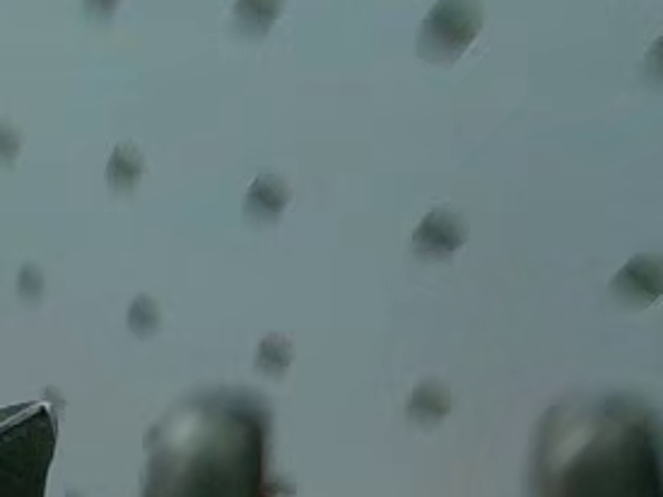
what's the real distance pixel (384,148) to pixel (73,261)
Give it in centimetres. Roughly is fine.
roughly 6 cm

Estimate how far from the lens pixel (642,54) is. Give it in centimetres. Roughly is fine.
Estimated at 10 cm.

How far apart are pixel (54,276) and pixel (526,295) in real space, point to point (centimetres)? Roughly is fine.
It comes to 8 cm.

